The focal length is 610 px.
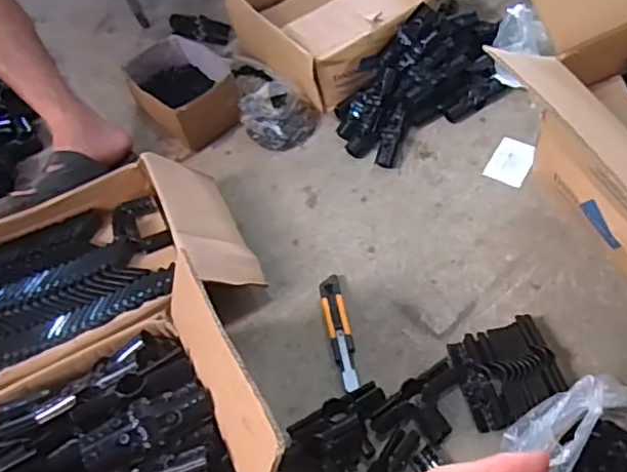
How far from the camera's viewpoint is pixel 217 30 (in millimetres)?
1318

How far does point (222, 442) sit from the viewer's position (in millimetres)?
676

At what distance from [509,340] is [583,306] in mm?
134

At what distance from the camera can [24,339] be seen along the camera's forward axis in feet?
2.941

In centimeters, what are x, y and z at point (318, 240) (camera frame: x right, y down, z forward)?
(0.9, 0.8, 101.0)

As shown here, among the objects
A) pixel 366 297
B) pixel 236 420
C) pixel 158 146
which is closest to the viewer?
pixel 236 420

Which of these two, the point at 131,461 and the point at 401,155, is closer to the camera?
the point at 131,461

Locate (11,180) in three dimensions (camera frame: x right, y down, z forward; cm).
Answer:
(-53.7, -10.0, 116.4)

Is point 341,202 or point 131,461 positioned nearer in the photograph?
point 131,461

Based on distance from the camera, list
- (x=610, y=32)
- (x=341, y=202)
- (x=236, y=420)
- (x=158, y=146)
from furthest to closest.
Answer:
(x=158, y=146)
(x=341, y=202)
(x=610, y=32)
(x=236, y=420)

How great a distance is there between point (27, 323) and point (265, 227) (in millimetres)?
373

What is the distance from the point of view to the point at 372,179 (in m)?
1.050

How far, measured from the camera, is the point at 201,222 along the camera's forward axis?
92.6 cm

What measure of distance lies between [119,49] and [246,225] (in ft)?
1.894

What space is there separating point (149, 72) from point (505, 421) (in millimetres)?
914

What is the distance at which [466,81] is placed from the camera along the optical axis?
111.0 centimetres

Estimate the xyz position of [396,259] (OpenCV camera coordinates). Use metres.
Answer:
(0.131, 0.036, 0.952)

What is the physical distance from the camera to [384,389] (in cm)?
81.6

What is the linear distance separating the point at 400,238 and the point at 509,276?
0.182 meters

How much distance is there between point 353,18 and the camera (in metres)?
1.088

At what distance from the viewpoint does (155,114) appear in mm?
1174

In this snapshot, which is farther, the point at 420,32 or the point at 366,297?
the point at 420,32

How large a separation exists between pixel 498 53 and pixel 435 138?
39.8 centimetres
